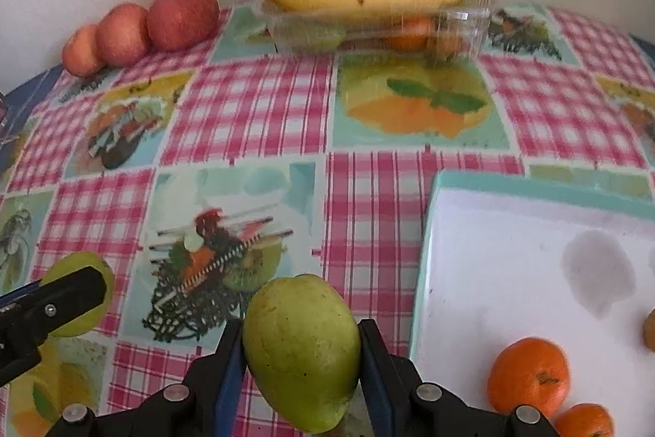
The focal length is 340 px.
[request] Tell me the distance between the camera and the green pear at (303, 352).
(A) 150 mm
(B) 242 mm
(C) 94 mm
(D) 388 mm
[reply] (C)
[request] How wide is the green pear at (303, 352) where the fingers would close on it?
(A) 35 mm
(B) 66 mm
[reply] (A)
